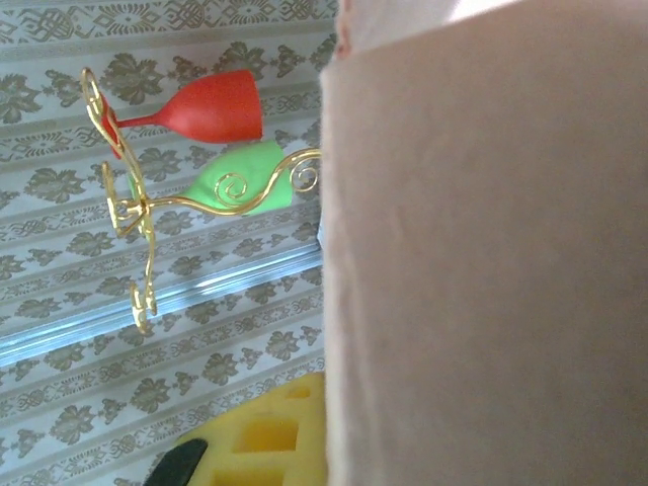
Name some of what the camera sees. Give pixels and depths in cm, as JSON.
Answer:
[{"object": "cardboard", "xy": [487, 243], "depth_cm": 8.9}]

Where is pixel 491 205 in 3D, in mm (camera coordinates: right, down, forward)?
(40, -9, 96)

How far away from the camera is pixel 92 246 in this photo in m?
0.659

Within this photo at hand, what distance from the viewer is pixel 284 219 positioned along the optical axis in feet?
2.738

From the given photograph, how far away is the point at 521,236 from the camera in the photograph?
8.7cm

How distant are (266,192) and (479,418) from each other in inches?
15.58

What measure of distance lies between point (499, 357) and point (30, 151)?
589 millimetres

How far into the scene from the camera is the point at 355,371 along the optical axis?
0.079 metres

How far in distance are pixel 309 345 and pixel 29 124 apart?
0.619 meters

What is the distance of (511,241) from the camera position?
8.8 cm

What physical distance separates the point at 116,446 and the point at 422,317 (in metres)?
0.809

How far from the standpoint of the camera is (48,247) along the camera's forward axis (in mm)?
619

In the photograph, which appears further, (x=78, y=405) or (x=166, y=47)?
(x=78, y=405)

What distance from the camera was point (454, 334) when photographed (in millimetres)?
78

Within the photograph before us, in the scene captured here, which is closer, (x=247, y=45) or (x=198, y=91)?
(x=198, y=91)

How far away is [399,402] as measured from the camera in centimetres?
7.2

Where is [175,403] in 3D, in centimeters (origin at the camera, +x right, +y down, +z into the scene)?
(-29.0, 30.8, 75.1)

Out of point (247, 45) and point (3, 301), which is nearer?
point (247, 45)
